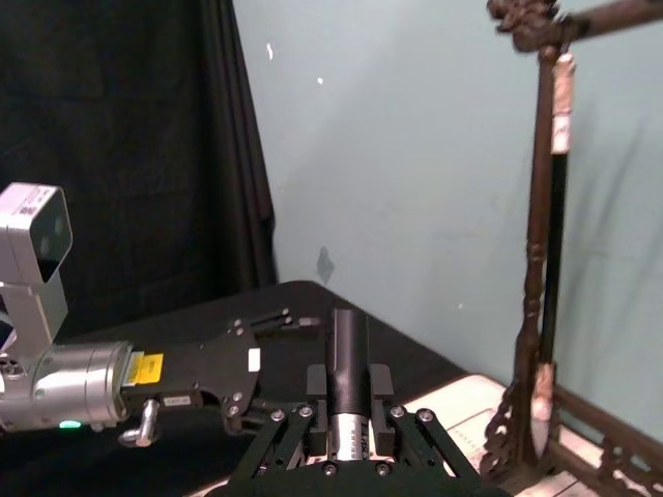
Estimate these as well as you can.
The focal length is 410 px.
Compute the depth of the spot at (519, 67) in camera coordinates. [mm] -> 353mm.
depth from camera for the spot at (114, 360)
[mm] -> 277mm.
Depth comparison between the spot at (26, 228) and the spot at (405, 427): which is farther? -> The spot at (26, 228).
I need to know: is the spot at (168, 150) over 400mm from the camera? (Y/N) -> Y.
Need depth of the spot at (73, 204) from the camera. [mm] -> 723mm.
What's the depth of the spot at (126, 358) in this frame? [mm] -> 291mm.
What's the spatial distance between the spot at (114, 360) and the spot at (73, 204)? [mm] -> 565mm.
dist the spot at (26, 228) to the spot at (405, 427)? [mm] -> 191mm.
